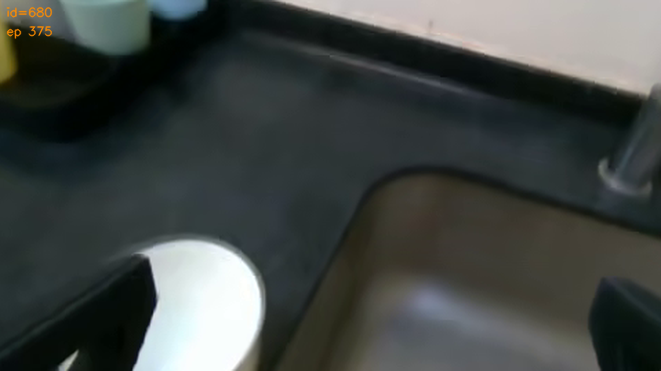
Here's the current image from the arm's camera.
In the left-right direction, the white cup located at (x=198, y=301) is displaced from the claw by 3.0 in left.
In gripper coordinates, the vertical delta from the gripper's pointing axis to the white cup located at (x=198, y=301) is 3.3 in down.
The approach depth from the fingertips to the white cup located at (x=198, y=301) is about 2.4 in.
